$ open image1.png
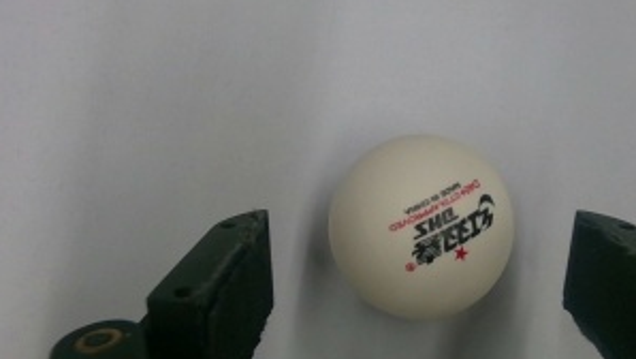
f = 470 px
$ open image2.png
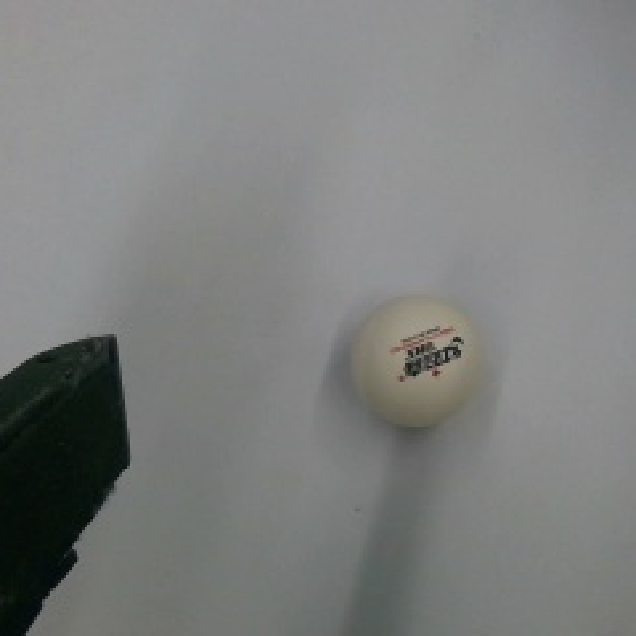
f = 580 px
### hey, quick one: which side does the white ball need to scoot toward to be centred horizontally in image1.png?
left

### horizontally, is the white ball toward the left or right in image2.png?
right

